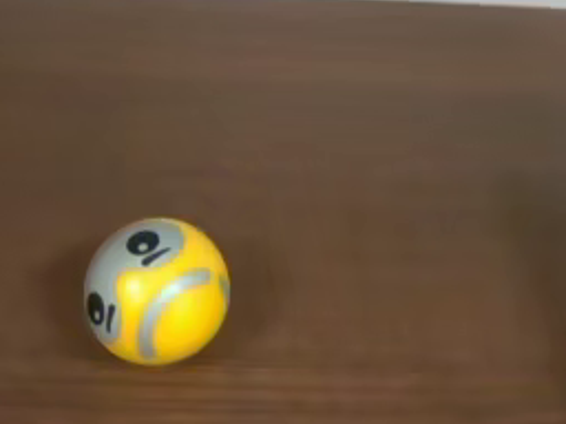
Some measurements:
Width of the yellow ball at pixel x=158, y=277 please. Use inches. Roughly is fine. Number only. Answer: 2
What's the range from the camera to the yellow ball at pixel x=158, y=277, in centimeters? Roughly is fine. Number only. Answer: 27
